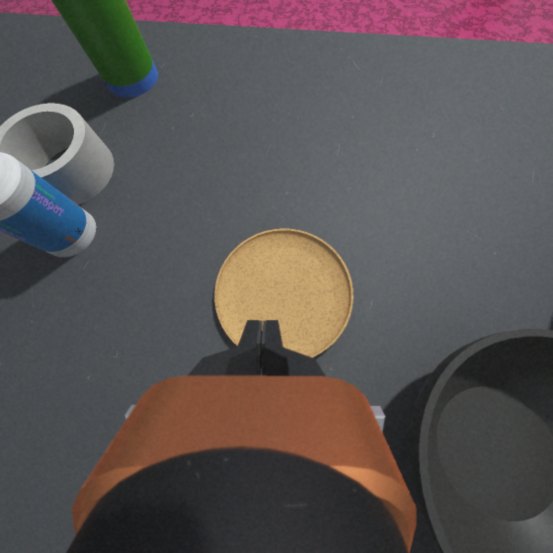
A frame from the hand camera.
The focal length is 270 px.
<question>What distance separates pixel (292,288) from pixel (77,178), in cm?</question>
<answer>around 25cm</answer>
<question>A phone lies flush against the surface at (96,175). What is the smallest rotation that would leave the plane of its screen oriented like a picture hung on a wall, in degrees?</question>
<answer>around 0 degrees</answer>
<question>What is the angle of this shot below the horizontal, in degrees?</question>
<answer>around 72 degrees</answer>
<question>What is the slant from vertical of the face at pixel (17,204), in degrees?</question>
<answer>around 0 degrees</answer>
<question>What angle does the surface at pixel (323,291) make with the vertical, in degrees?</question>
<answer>around 90 degrees</answer>
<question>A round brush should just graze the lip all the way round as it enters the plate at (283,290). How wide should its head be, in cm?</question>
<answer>around 13cm</answer>
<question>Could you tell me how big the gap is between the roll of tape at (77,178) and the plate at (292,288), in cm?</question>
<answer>around 18cm</answer>
